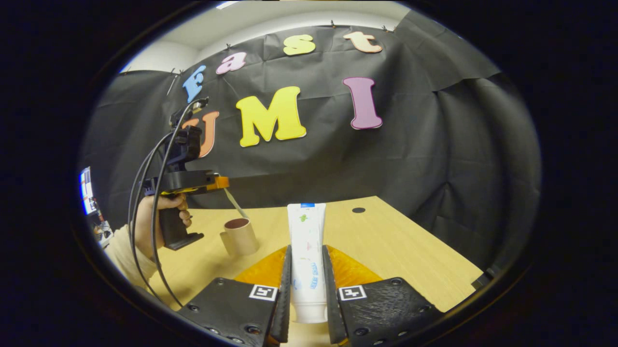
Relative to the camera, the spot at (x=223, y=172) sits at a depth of 0.74 metres.
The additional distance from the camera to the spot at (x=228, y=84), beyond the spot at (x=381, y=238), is 0.34 metres.
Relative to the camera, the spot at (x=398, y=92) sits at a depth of 0.55 metres.
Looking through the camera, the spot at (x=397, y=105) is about 0.57 metres away.
